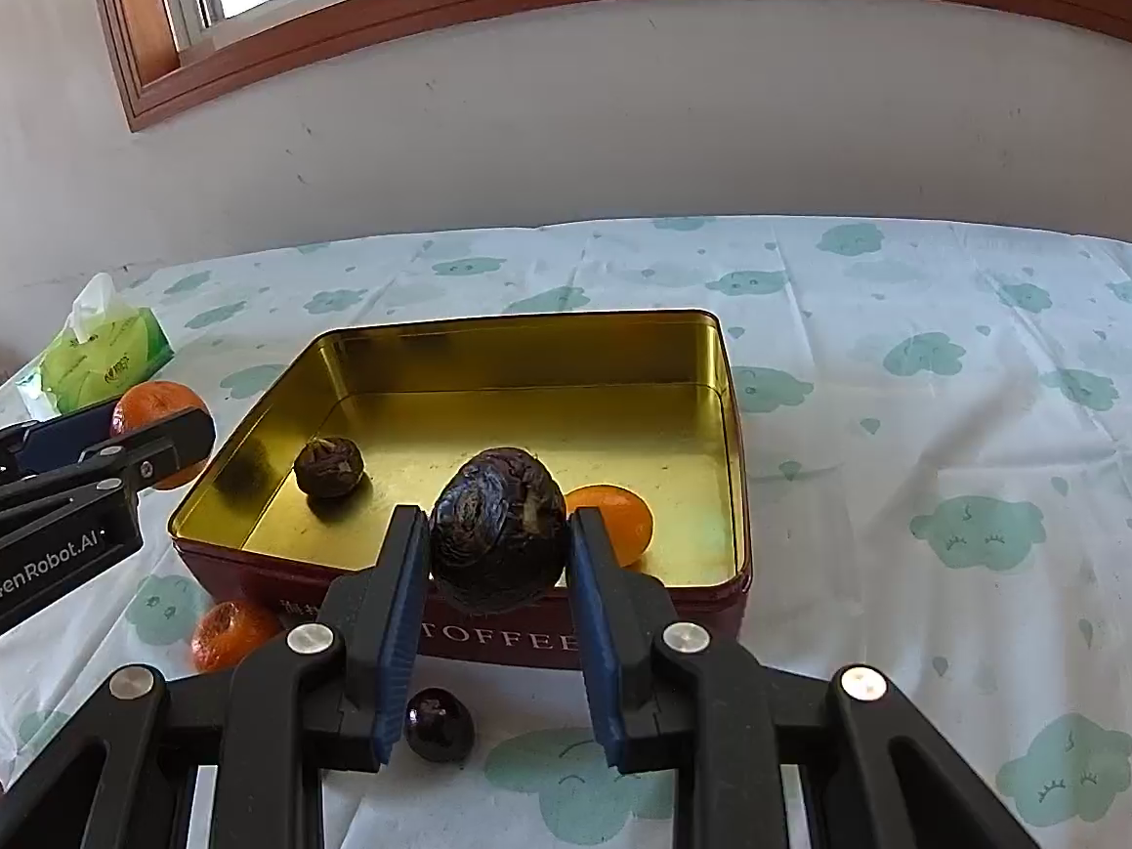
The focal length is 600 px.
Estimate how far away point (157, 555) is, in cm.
29.2
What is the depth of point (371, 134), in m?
0.727
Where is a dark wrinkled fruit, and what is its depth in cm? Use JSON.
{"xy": [497, 539], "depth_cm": 11.2}
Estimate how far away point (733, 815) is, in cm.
4.6
